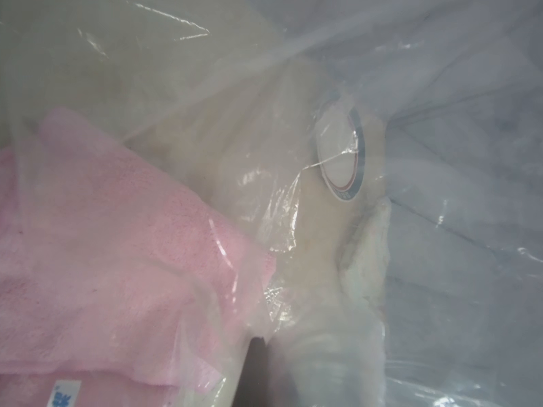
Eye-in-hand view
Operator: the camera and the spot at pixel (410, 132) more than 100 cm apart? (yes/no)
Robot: no
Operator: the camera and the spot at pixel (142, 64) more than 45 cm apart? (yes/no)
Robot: no
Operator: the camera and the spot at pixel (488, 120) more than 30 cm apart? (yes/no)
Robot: yes
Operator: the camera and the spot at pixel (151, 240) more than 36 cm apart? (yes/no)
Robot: no
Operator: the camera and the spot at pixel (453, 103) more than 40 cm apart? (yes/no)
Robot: yes
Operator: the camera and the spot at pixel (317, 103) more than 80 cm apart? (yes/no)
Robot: no
